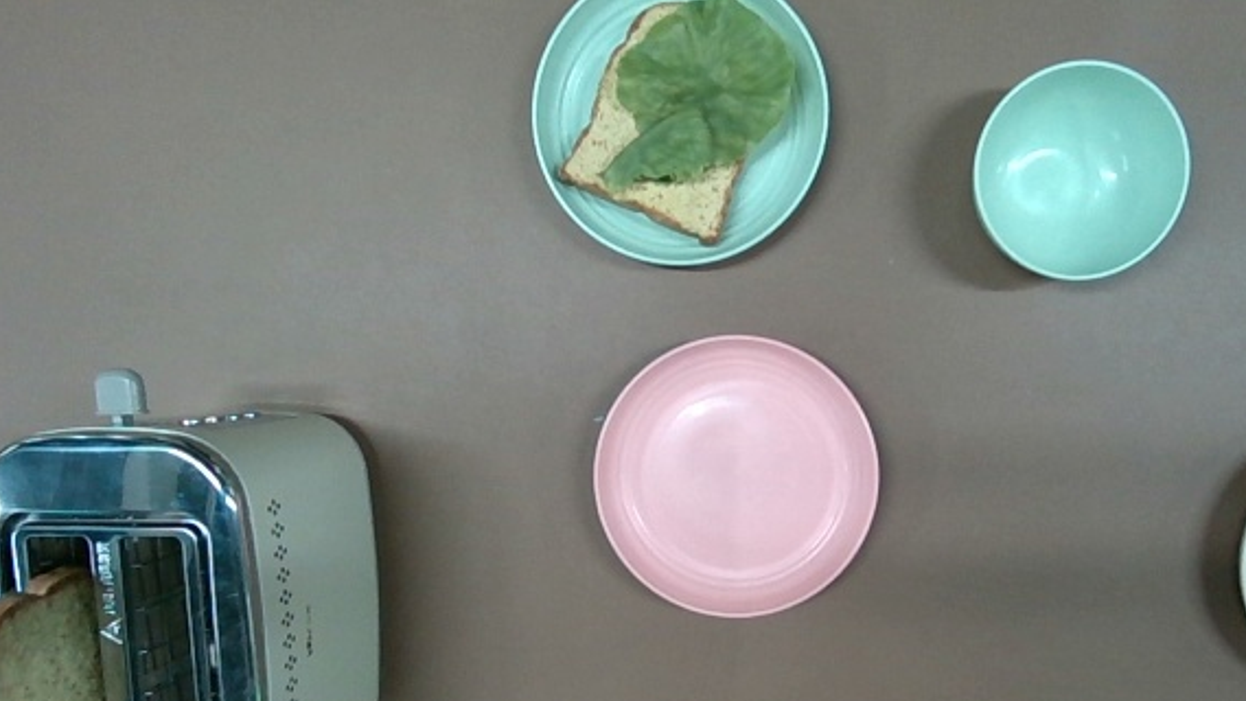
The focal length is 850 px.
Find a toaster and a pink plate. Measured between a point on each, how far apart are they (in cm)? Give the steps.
Toaster: pixel (180, 631), depth ≈ 48.3 cm
Pink plate: pixel (739, 476), depth ≈ 61.5 cm
Gap in the image plane ≈ 33.8 cm
Depth gap = 61.5 - 48.3 = 13.2 cm
Total distance = √(gap in the image plane² + depth gap²) = √(33.8² + 13.2²) = 36.3 cm
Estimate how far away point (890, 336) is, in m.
0.60
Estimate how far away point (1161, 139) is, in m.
0.55
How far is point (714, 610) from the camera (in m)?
0.61
